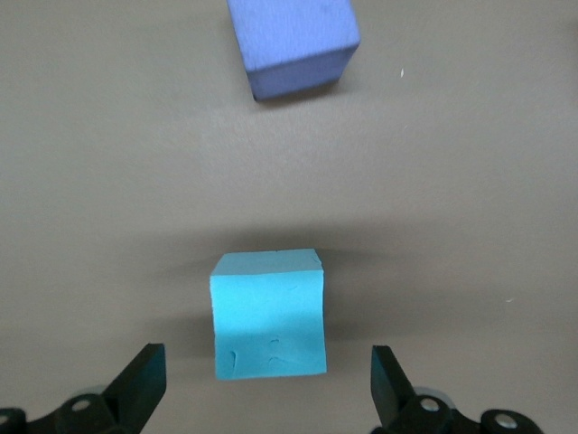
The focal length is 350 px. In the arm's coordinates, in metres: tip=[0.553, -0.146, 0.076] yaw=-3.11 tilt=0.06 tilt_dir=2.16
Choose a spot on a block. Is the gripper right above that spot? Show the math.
Block: at (269, 312)
Where the gripper would land: (271, 331)
Offset right in the picture ≈ -0.001 m
Offset up in the picture ≈ 0.011 m
Picture right, in the arm's axes = (cos(yaw), sin(yaw)) = (cos(-3.11), sin(-3.11)) = (-1.000, -0.032)
Picture up, in the arm's axes = (-sin(yaw), cos(yaw)) = (0.032, -1.000)
Move = offset right * picture right + offset up * picture up = -0.001 * (-1.000, -0.032) + 0.011 * (0.032, -1.000) = (0.001, -0.011) m
Goal = tip + move = (0.553, -0.146) + (0.001, -0.011) = (0.554, -0.157) m
Distance to move = sqrt(0.001^2 + (-0.011)^2) = 0.011 m
Lined up (within 0.02 m)? 0.011 < 0.02, so yes
